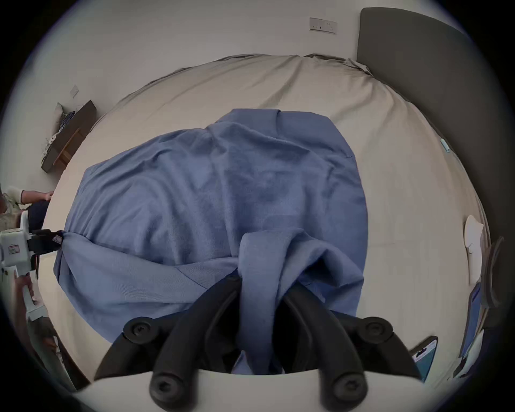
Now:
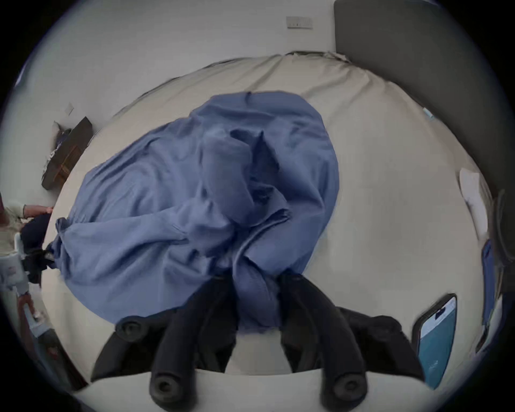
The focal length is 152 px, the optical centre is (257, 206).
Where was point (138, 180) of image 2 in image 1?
[147, 200]
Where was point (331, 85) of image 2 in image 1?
[358, 107]
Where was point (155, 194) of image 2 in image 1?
[171, 229]
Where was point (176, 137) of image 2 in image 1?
[190, 153]
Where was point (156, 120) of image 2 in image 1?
[166, 120]
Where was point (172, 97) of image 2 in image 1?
[184, 92]
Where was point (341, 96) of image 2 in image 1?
[369, 124]
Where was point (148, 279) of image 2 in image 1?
hidden
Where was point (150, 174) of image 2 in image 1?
[161, 197]
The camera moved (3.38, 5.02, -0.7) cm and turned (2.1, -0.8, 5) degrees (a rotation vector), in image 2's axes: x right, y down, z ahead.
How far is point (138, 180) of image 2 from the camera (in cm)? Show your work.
Match in image 1: (147, 200)
Lens distortion: too large to triangulate
Depth: about 17.2 cm
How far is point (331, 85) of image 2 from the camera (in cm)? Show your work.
Match in image 1: (358, 107)
Lens distortion: too large to triangulate
Depth: about 24.5 cm
